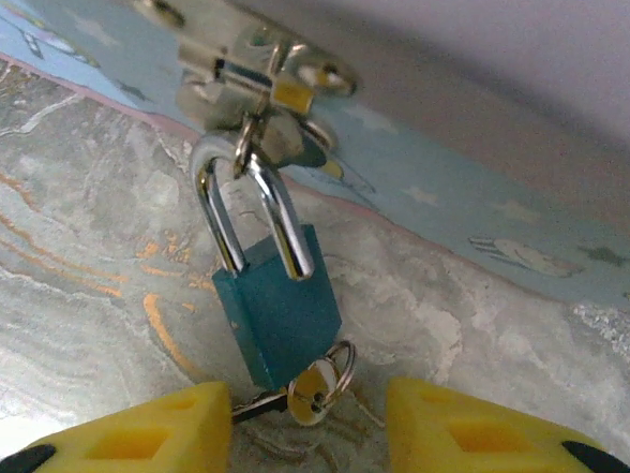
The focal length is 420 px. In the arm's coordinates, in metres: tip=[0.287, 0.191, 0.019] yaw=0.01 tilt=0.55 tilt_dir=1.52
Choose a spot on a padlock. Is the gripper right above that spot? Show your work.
Padlock: pixel (274, 290)
Going straight down, the gripper lands at: (308, 399)
Offset right in the picture ≈ -0.007 m
Offset up in the picture ≈ 0.025 m
Picture right, in the arm's axes = (cos(yaw), sin(yaw)) = (cos(0.01), sin(0.01)) = (1.000, 0.010)
Picture up, in the arm's axes = (-sin(yaw), cos(yaw)) = (-0.010, 1.000)
Move = offset right × picture right + offset up × picture up = -0.007 × (1.000, 0.010) + 0.025 × (-0.010, 1.000) = (-0.007, 0.025) m
Target = tip + move = (0.287, 0.191) + (-0.007, 0.025) = (0.280, 0.216) m
Distance to move = √((-0.007)² + 0.025²) = 0.026 m
Lined up (within 0.02 m)? 0.026 ≥ 0.02, so no
